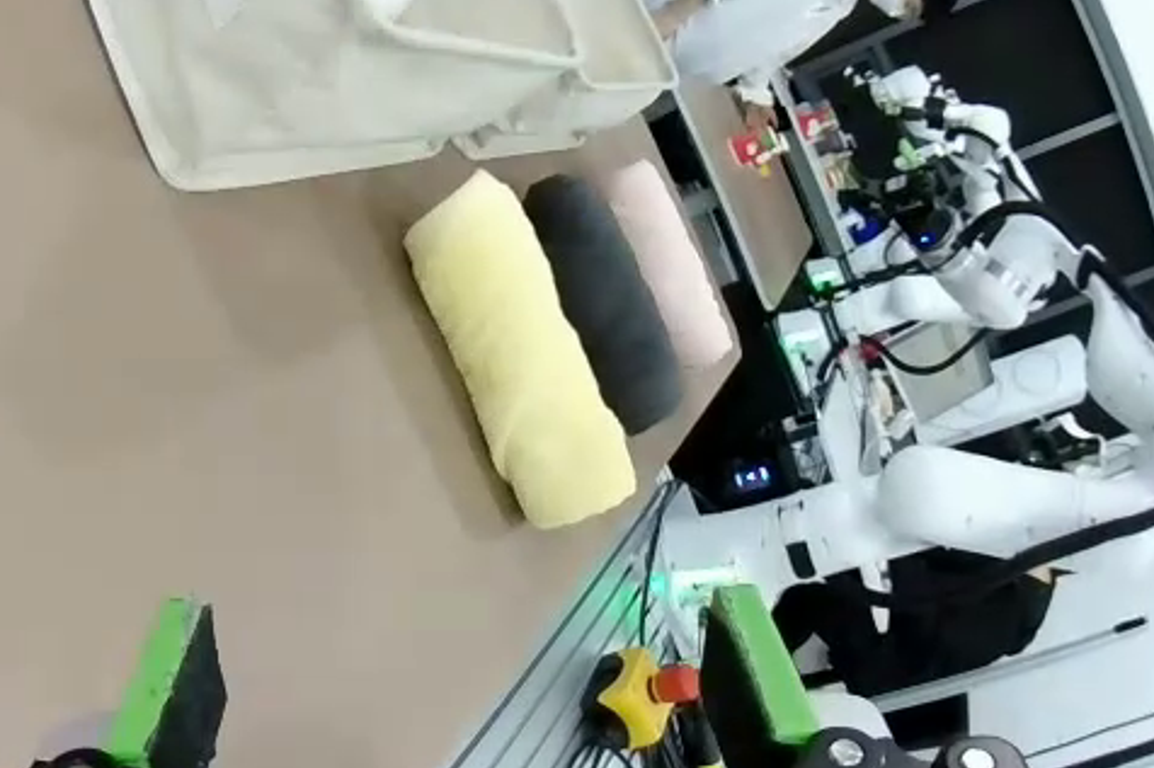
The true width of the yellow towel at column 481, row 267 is 72 millimeters.
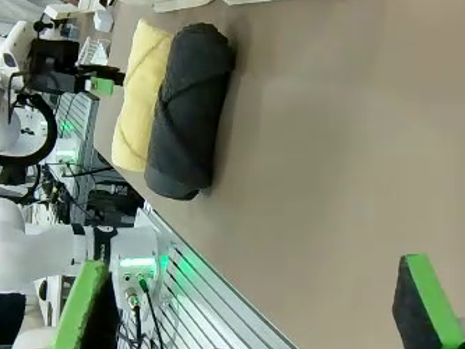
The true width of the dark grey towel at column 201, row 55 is 75 millimeters.
